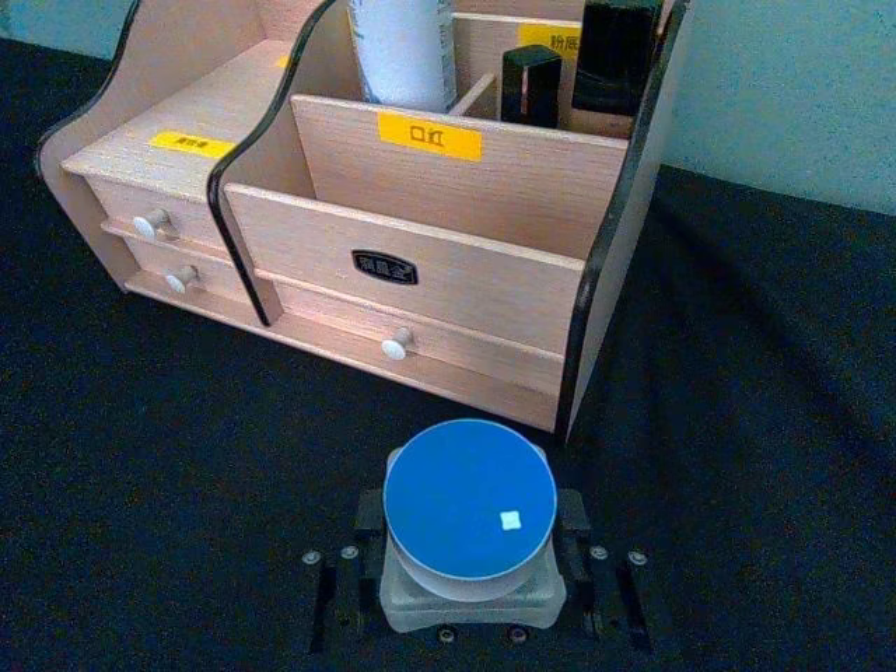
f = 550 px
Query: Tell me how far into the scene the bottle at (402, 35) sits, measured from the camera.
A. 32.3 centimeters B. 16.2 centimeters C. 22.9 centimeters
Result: C. 22.9 centimeters
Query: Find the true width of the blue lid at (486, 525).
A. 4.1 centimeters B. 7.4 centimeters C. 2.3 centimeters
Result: A. 4.1 centimeters
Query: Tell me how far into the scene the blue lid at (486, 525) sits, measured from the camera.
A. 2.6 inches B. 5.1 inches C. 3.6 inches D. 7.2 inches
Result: B. 5.1 inches
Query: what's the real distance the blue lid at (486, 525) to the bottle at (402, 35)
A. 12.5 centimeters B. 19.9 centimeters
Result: B. 19.9 centimeters
